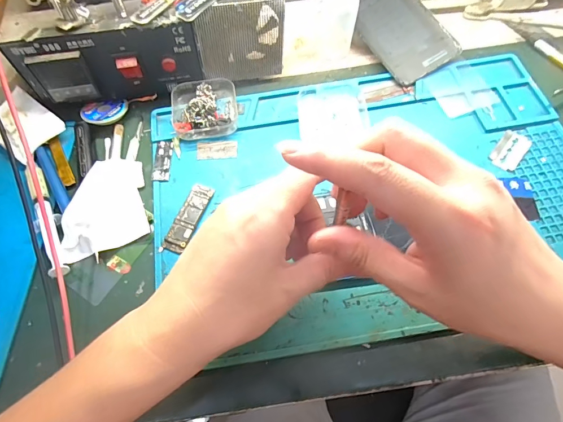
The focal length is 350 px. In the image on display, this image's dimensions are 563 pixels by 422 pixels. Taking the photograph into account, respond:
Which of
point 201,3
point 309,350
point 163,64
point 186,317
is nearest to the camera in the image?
point 186,317

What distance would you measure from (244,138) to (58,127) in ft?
0.606

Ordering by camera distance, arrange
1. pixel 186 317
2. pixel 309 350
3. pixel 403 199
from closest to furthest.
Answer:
pixel 403 199, pixel 186 317, pixel 309 350

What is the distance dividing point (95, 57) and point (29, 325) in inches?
9.05

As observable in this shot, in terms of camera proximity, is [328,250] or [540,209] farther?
[540,209]

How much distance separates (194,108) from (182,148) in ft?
0.129

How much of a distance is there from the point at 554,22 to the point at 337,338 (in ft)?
1.413

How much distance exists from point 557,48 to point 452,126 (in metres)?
0.160

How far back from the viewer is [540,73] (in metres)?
0.374

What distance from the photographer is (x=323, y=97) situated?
1.150 ft

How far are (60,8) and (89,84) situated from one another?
66 millimetres

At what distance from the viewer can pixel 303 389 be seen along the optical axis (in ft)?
0.840

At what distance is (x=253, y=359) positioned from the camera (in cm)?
24.9

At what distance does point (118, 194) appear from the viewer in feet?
1.003

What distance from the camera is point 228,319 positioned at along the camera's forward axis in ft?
0.599

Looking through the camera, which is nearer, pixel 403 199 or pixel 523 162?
pixel 403 199

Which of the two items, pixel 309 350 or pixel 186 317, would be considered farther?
pixel 309 350

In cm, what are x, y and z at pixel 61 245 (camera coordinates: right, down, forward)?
(-18.0, 2.8, 27.8)

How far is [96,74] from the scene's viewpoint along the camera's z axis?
0.318 meters

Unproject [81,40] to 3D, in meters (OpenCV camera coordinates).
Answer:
(-0.168, -0.143, 0.286)

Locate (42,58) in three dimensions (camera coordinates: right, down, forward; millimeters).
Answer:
(-206, -131, 290)

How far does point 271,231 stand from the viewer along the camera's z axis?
18.7 centimetres

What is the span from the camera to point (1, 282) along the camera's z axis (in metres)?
0.270
